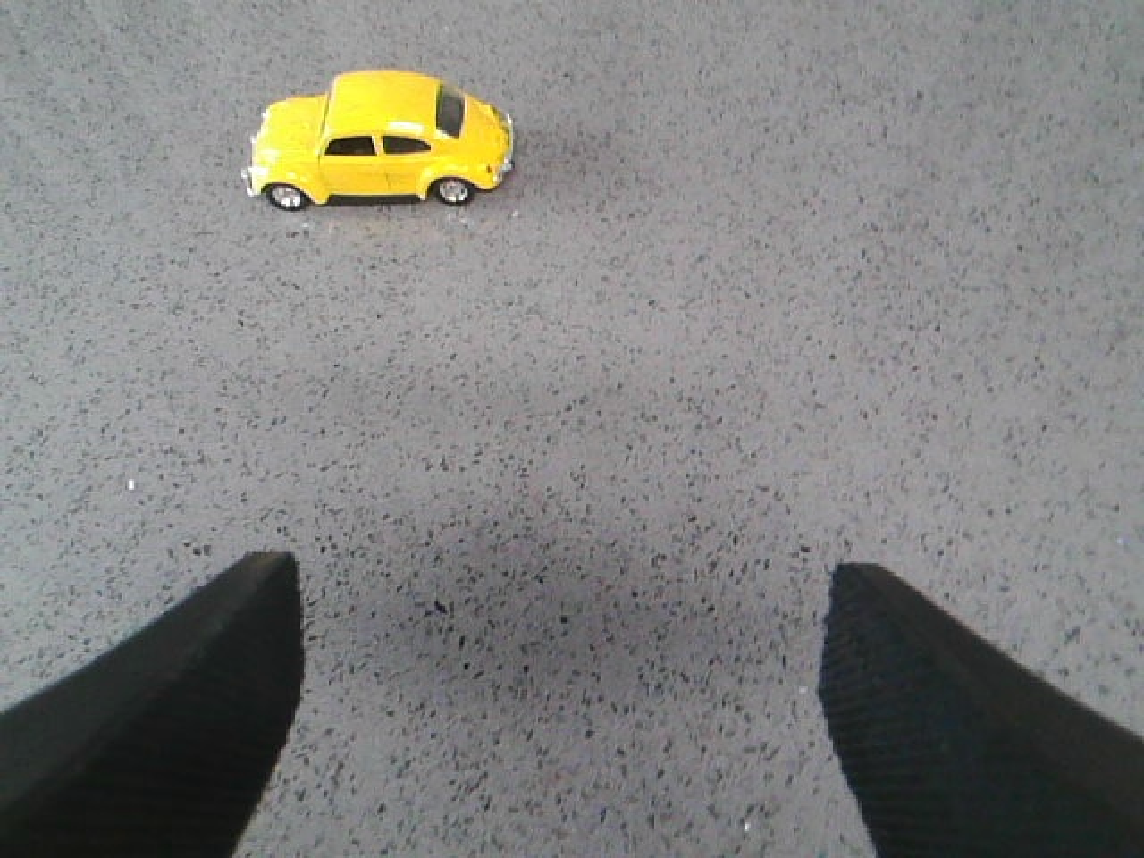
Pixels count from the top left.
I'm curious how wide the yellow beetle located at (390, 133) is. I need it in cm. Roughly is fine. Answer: 5 centimeters.
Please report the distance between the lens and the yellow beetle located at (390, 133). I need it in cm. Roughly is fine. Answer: 34 centimeters.
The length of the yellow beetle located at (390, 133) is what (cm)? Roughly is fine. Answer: 10 centimeters.
